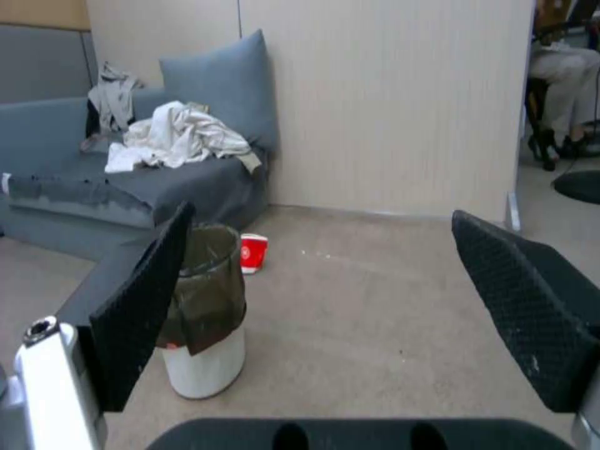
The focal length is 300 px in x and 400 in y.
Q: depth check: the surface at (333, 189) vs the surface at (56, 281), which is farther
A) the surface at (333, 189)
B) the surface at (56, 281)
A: A
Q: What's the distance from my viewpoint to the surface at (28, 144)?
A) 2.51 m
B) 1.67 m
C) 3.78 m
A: B
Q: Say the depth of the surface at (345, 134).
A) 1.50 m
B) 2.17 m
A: A
